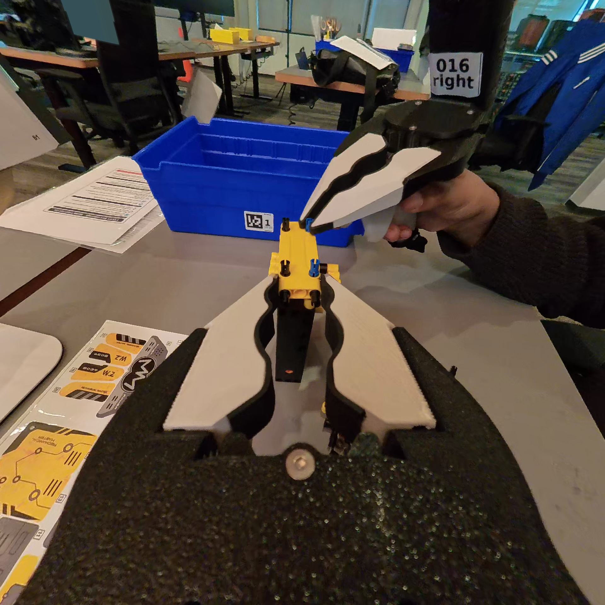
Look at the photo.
Question: Could you figure out which of point column 141, row 368 and point column 476, row 79 is farther away?
Answer: point column 141, row 368

Question: checking depth order, point column 311, row 399 or point column 288, row 164 nearer the camera?
Answer: point column 311, row 399

Question: Give me the range from the camera to point column 505, row 104. (in meters) Number only.
Answer: 1.670

Question: Tell me the distance from the viewpoint to point column 416, row 400. (in meters) Number only.
Answer: 0.069

Question: Depth estimate for point column 507, row 243, please. (in meters) Number only.
Answer: 0.285

